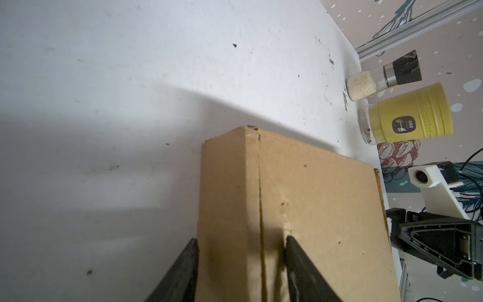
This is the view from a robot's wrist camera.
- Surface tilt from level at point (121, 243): 0 degrees
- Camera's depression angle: 46 degrees
